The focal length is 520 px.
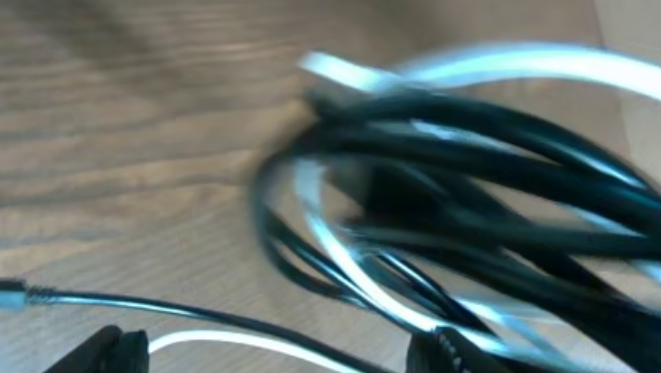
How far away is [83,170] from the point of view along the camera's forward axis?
239mm

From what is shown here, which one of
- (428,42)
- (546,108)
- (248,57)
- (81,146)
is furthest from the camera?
(546,108)

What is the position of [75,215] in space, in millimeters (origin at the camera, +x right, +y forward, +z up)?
(-121, 234, -14)

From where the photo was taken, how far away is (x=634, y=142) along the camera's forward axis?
77.1 cm

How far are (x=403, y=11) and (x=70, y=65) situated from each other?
0.28 metres

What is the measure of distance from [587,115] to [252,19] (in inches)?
20.51

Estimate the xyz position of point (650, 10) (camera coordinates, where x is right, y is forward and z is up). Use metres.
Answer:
(0.418, 0.710, 0.232)

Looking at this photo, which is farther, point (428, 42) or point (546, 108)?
point (546, 108)

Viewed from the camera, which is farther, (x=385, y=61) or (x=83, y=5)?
(x=385, y=61)

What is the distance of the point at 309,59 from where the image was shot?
344 millimetres

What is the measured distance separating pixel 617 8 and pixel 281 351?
68.9cm

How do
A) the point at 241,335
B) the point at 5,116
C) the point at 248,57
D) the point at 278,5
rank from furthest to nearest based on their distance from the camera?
the point at 278,5 > the point at 248,57 > the point at 241,335 > the point at 5,116

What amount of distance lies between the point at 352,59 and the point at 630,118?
55.9 cm

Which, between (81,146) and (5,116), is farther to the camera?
(81,146)

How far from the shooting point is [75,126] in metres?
0.24

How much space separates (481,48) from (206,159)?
33.7 cm

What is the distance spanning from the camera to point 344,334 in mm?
350

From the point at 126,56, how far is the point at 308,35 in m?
0.14

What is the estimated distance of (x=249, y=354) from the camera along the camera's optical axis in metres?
0.29

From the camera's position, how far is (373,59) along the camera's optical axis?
400 mm

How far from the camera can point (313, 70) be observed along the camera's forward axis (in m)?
0.34

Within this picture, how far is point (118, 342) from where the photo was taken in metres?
0.09

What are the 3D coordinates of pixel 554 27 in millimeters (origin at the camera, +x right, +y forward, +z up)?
(268, 644, 192)
